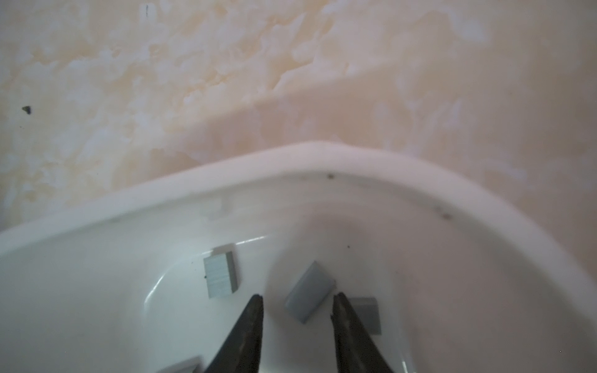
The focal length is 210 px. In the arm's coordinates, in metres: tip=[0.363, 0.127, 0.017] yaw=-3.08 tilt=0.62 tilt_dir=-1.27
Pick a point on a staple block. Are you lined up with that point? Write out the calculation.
Staple block: at (308, 292)
Where the gripper would land if it went straight down: (295, 302)
Offset right in the picture: about 0.005 m
Offset up in the picture: about 0.005 m
Picture right, in the arm's axes = (cos(yaw), sin(yaw)) = (cos(-3.08), sin(-3.08)) = (-0.998, -0.062)
Picture up, in the arm's axes = (-sin(yaw), cos(yaw)) = (0.062, -0.998)
Move = offset right * picture right + offset up * picture up = 0.005 * (-0.998, -0.062) + 0.005 * (0.062, -0.998) = (-0.005, -0.005) m
Target = tip + move = (0.363, 0.127) + (-0.005, -0.005) = (0.358, 0.122) m
Distance to move = sqrt((-0.005)^2 + (-0.005)^2) = 0.007 m
Lined up (within 0.02 m)? 0.007 < 0.02, so yes
